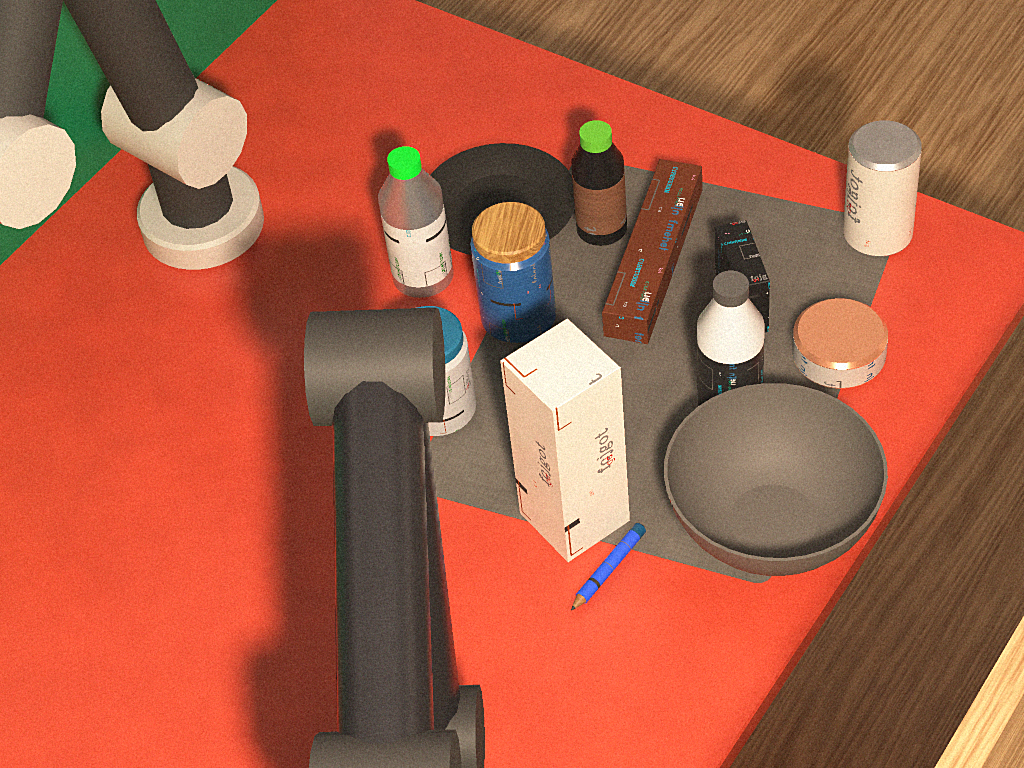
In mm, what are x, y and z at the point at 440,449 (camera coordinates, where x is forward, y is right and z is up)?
(1862, -64, -59)

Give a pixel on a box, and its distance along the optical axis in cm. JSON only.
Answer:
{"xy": [567, 438], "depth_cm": 165.0}

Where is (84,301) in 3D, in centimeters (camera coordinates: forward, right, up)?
(201.4, -41.6, 8.0)

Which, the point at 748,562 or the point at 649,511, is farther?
the point at 649,511

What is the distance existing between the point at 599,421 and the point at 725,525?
18.5cm

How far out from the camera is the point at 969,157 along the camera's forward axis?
2.963 m

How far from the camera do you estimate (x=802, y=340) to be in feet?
6.116

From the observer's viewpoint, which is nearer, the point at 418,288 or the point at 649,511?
the point at 649,511

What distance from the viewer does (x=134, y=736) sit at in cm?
169.9

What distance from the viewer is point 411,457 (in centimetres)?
126.1

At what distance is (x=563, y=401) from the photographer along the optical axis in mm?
1617

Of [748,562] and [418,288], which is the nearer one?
[748,562]

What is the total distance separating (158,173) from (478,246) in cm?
33.6

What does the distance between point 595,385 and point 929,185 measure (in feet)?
4.711

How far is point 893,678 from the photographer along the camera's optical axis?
2432mm

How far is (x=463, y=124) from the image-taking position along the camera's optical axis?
2130 mm

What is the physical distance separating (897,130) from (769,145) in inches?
7.85

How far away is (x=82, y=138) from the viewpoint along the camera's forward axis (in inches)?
82.11
